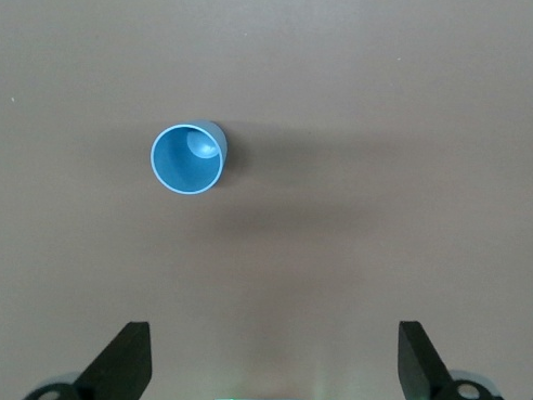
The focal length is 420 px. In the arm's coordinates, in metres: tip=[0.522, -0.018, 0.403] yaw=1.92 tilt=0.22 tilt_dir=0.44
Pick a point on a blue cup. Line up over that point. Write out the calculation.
Blue cup: at (187, 158)
Where the gripper would land: (287, 125)
Error right in the picture ≈ -0.129 m
Error up in the picture ≈ -0.035 m
Picture right, in the arm's axes = (cos(yaw), sin(yaw)) = (cos(1.92), sin(1.92)) = (-0.342, 0.940)
Picture up, in the arm's axes = (-sin(yaw), cos(yaw)) = (-0.940, -0.342)
Move = error right × picture right + error up × picture up = -0.129 × (-0.342, 0.940) + (-0.035) × (-0.940, -0.342) = (0.077, -0.109) m
New position = tip + move = (0.522, -0.018) + (0.077, -0.109) = (0.599, -0.127) m
Distance to move = √(0.077² + (-0.109)²) = 0.133 m
Lined up to begin with (within 0.02 m)? 0.133 ≥ 0.02, so no
